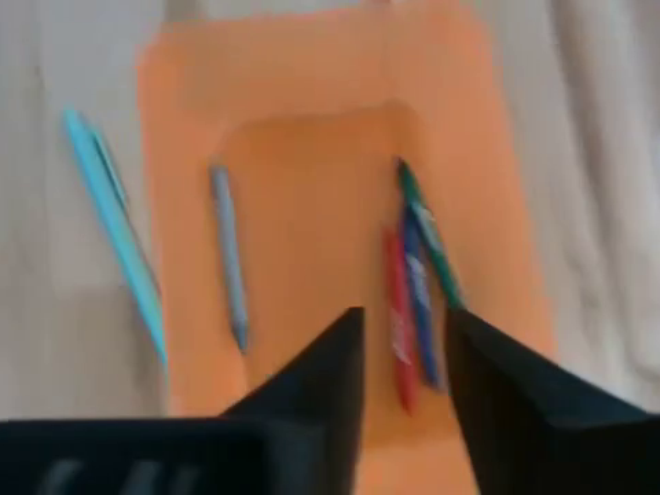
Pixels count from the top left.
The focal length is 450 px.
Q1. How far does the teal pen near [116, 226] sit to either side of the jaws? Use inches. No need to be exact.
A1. left: 5 inches

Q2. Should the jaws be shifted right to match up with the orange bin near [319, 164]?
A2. no

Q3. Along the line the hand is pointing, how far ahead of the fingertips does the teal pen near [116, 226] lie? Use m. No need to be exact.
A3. about 0.10 metres

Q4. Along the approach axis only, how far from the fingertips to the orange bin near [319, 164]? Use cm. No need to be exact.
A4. about 12 centimetres

